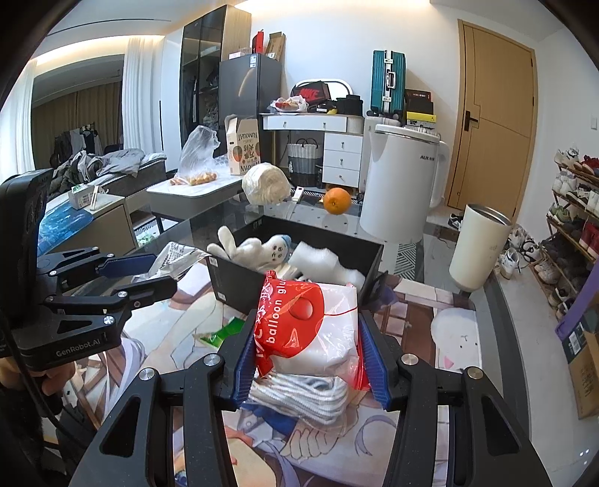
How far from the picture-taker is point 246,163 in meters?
1.198

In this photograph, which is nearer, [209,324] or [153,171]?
[209,324]

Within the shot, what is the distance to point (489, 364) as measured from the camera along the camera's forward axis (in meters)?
0.193

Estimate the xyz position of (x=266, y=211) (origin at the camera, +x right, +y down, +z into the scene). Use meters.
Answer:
(-0.103, -0.112, 0.524)

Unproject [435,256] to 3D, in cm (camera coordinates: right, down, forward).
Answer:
(24.6, -0.7, 40.4)

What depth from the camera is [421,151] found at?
33.4 cm

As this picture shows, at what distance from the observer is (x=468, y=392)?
5.3 cm

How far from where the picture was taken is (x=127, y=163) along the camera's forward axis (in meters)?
1.277

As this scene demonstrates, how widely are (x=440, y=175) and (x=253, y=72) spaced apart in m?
2.184

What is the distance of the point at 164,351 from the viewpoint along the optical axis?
7.91 inches

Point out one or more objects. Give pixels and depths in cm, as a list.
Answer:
- white cylinder cup [477,248]: 27.0 cm
- box [232,279]: 23.5 cm
- plush [258,248]: 26.6 cm
- foam [321,262]: 25.5 cm

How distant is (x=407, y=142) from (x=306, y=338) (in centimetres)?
37.2

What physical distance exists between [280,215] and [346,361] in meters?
0.448

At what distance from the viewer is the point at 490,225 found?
0.240 metres

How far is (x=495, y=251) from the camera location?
254mm

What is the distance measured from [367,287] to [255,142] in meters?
1.293

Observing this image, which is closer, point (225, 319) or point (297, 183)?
point (225, 319)

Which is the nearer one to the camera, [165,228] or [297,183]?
[165,228]
